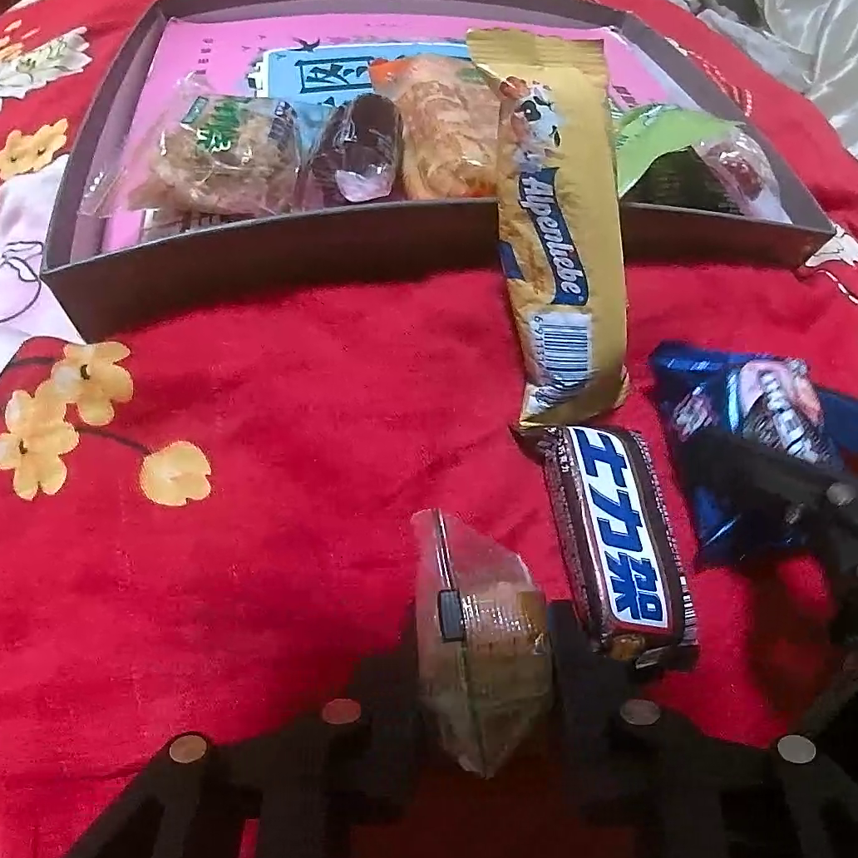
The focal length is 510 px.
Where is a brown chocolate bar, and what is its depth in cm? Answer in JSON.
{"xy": [619, 544], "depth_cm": 12.3}
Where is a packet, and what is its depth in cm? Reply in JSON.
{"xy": [747, 429], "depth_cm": 13.6}
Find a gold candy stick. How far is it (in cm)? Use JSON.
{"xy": [565, 244], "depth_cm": 11.3}
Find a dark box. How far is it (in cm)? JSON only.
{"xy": [340, 263], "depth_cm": 12.0}
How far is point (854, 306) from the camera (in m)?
0.204
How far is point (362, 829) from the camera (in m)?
0.096
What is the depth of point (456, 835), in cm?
10.1
